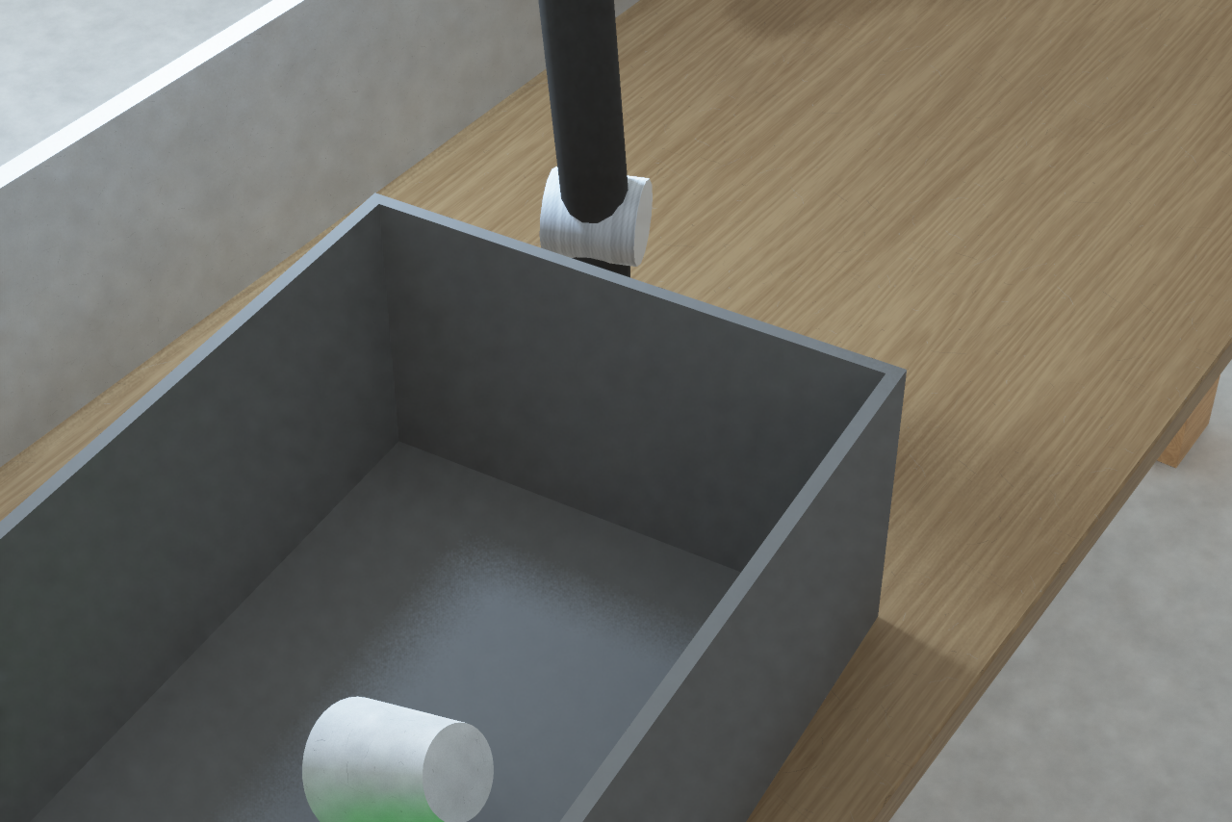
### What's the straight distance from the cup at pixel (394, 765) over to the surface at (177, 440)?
roughly 0.26 m

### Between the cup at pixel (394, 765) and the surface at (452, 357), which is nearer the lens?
the cup at pixel (394, 765)

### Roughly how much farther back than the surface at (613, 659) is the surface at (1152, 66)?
roughly 0.60 m

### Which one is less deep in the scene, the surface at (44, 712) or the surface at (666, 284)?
the surface at (44, 712)

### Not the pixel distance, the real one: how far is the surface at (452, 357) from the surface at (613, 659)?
roughly 0.25 m

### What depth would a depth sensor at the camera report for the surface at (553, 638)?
roughly 1.44 m

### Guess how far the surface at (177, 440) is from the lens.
roughly 1.33 m

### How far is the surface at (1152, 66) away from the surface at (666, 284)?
roughly 0.59 m

